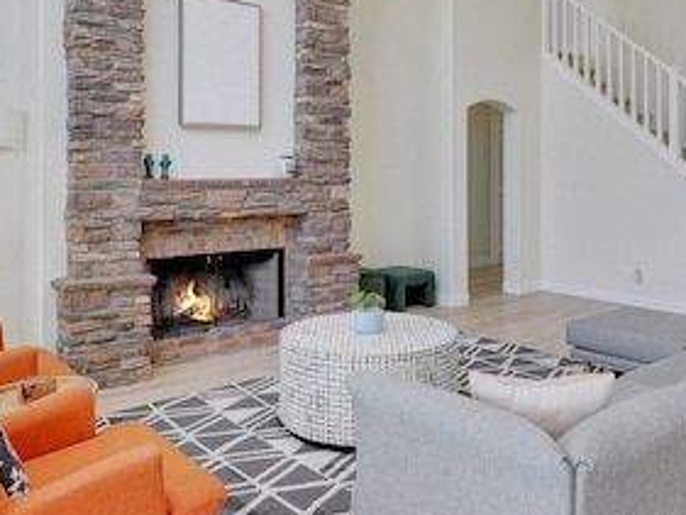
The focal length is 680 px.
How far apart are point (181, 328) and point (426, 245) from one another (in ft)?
8.56

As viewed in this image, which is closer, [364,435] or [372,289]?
[364,435]

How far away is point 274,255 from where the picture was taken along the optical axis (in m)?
5.85

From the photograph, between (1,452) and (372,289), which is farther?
(372,289)

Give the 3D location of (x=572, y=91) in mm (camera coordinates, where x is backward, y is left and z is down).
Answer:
(-6965, -2476, -1791)

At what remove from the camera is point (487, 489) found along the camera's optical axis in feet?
5.50

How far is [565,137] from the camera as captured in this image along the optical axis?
7091 millimetres

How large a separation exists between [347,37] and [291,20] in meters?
0.50

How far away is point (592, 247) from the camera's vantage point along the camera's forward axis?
22.7ft

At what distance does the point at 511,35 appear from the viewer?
7.04 m

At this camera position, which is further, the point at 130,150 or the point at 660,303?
the point at 660,303

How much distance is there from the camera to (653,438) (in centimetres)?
166

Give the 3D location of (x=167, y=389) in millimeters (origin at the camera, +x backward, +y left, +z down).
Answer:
(-4528, 1076, 794)

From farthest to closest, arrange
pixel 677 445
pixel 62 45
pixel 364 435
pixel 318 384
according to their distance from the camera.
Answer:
pixel 62 45 → pixel 318 384 → pixel 364 435 → pixel 677 445

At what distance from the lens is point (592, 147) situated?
6.82 m

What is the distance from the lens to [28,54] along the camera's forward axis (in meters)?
4.68

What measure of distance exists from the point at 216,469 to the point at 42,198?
2.32 meters

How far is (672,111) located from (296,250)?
149 inches

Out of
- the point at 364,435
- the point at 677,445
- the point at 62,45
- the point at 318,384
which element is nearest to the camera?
the point at 677,445

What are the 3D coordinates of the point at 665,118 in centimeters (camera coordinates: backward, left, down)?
(-691, -347, -150)

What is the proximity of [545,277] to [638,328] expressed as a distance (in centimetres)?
359

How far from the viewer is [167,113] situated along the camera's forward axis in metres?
5.01

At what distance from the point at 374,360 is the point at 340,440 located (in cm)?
42
